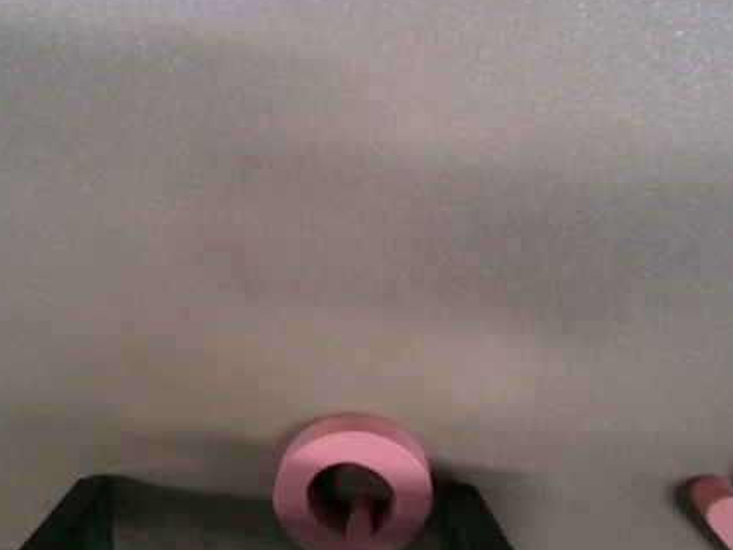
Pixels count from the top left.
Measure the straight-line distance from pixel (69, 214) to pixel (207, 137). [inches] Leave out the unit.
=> 1.2
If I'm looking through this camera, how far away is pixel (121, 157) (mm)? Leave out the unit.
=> 122
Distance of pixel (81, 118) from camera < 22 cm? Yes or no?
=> Yes.
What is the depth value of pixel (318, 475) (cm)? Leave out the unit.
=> 14.5
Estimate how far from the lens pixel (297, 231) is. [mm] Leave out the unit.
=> 128
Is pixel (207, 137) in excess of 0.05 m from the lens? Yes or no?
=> Yes.
